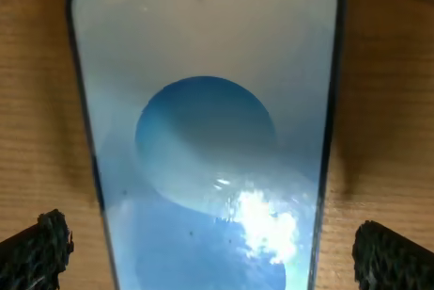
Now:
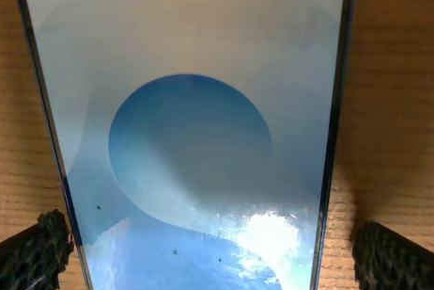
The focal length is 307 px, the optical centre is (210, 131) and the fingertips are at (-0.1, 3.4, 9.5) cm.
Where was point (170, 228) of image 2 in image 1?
[186, 211]
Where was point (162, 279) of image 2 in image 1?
[177, 258]
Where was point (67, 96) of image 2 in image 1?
[102, 95]
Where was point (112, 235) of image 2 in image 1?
[134, 217]
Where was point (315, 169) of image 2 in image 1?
[312, 163]
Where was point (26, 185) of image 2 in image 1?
[58, 174]
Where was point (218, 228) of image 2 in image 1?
[229, 212]
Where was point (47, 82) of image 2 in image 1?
[86, 84]
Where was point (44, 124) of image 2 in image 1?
[80, 120]
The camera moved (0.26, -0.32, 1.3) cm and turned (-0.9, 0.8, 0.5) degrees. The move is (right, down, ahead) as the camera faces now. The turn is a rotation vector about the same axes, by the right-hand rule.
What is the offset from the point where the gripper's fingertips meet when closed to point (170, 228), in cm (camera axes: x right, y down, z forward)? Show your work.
In image 1: (186, 211)
Lens distortion: small
Without the rotation = (186, 211) rotated by (0.9, -0.8, -0.5) degrees = (182, 206)
Disparity in y = 206 - 228 = -22 px
Pixels from centre = 206 - 131 = 75 px
Depth = (focal length × move down - pixels from centre × move ahead) / disparity = (307 × (-0.32) - 75 × 1.3) / (-22) = (-98.24 - 97.5) / (-22) = -195.74 / (-22) = 8.9 cm
Right of the camera = (x - centre x) × depth / focal length = (170 - 210) × 8.9 / 307 = -1.2 cm
Down from the camera = (y - centre y) × depth / focal length = (228 - 131) × 8.9 / 307 = 2.8 cm
From the fingertips = (right, down, depth) - fingertips = (-1.2, 2.8, 8.9) - (-0.1, 3.4, 9.5) = (-1.1, -0.6, -0.6) cm
Between the fingers? yes
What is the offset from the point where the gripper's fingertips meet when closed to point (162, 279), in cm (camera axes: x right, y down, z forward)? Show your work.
In image 1: (177, 258)
Lens distortion: small
Without the rotation = (177, 258) rotated by (0.9, -0.8, -0.5) degrees = (174, 253)
Disparity in y = 253 - 279 = -26 px
Pixels from centre = 253 - 131 = 122 px
Depth = (focal length × move down - pixels from centre × move ahead) / disparity = (307 × (-0.32) - 122 × 1.3) / (-26) = (-98.24 - 158.6) / (-26) = -256.84 / (-26) = 9.9 cm
Right of the camera = (x - centre x) × depth / focal length = (162 - 210) × 9.9 / 307 = -1.5 cm
Down from the camera = (y - centre y) × depth / focal length = (279 - 131) × 9.9 / 307 = 4.8 cm
From the fingertips = (right, down, depth) - fingertips = (-1.5, 4.8, 9.9) - (-0.1, 3.4, 9.5) = (-1.4, 1.4, 0.4) cm
Between the fingers? maybe
